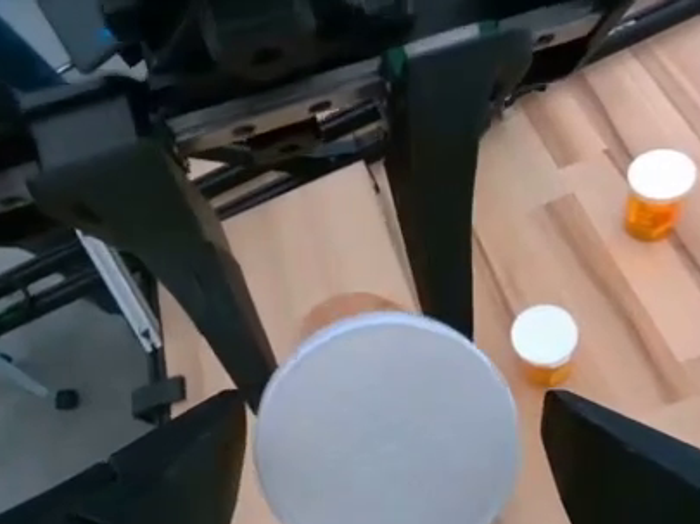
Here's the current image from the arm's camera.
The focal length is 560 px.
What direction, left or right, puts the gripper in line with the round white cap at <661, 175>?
right
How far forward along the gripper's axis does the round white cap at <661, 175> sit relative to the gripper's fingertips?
0.328 m
